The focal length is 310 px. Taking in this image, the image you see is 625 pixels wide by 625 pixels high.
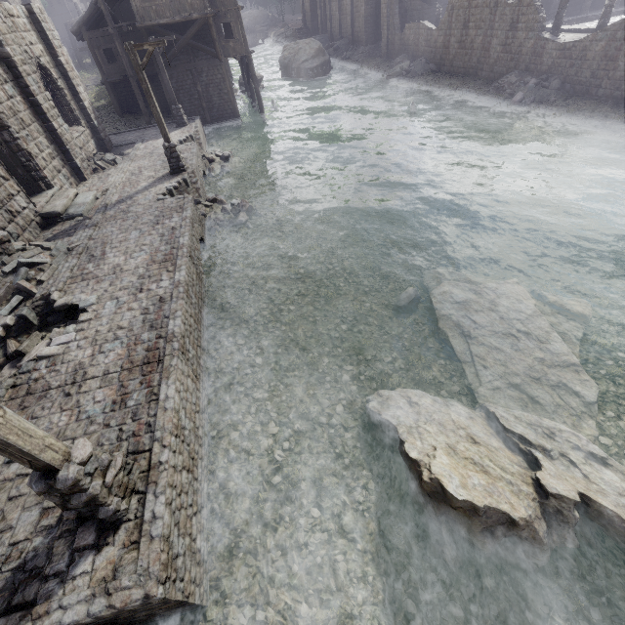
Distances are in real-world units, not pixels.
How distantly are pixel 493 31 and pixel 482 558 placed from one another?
33.0 meters

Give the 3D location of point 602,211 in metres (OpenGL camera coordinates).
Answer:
(11.54, 4.03, -12.45)

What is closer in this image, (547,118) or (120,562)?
(120,562)

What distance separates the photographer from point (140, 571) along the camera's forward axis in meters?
4.02

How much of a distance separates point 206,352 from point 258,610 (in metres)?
5.66

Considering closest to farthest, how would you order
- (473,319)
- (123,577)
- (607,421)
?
(123,577), (607,421), (473,319)

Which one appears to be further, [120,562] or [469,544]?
[469,544]

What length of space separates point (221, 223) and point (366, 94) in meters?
26.3

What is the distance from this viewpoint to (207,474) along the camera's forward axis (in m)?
6.46

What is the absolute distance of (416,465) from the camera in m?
5.38

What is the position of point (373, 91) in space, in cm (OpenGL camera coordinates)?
(608, 2202, -3111)

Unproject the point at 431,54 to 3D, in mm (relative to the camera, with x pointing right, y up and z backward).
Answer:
(11408, 24836, -30047)

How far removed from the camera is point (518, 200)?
45.4 feet

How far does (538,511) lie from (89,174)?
21706 mm

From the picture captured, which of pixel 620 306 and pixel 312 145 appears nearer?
pixel 620 306

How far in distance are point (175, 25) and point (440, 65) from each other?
23.2m

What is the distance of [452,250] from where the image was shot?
38.7 feet

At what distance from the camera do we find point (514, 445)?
19.2 ft

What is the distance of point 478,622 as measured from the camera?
15.6ft

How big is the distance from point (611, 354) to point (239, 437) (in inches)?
371

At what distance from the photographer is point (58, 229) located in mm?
12219

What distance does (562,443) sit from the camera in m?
5.87

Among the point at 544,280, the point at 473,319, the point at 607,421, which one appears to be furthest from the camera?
the point at 544,280
